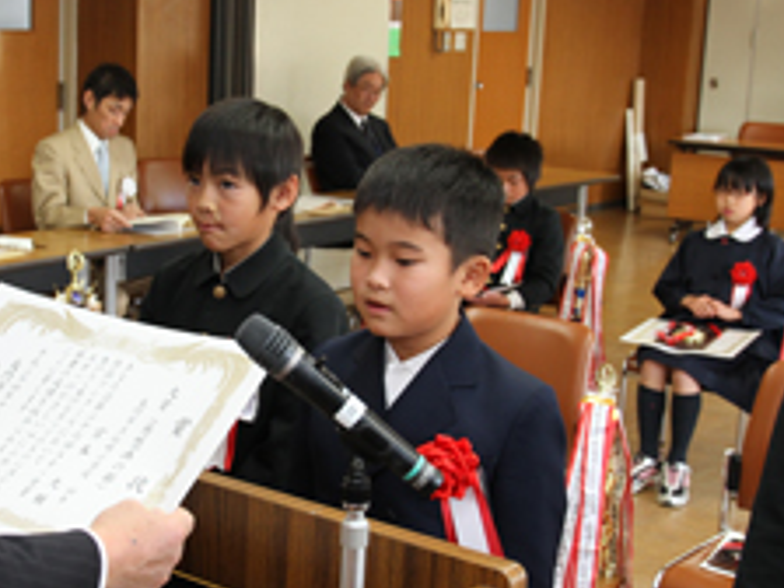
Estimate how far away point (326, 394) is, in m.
1.174
